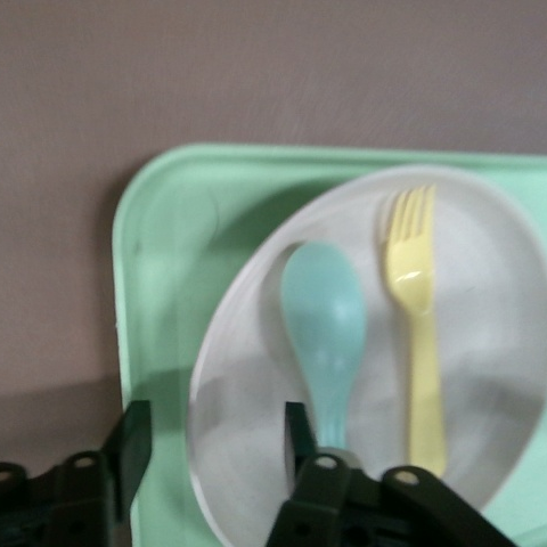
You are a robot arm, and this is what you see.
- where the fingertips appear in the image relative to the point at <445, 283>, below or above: Below.
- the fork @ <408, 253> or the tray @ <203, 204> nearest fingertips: The tray.
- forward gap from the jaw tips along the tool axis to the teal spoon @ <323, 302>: 1.4 centimetres.
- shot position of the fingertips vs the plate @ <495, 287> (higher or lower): Lower.
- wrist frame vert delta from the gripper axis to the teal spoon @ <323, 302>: 5.2 centimetres up.
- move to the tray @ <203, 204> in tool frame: 0.5 centimetres left / 8.9 centimetres up / 0.8 centimetres forward.
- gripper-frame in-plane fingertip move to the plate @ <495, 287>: 13.1 centimetres right / 5.4 centimetres up.
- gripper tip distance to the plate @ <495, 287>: 15.0 centimetres.
